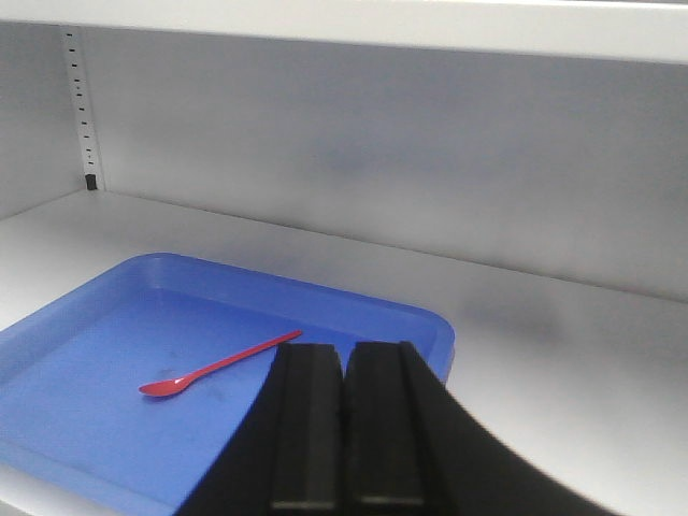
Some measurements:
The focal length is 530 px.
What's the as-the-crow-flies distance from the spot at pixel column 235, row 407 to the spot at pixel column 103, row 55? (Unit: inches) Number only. 21.5
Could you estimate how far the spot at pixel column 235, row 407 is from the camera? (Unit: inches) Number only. 15.2
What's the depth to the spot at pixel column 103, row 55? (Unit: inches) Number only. 28.1
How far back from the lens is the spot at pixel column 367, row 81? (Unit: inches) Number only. 23.5
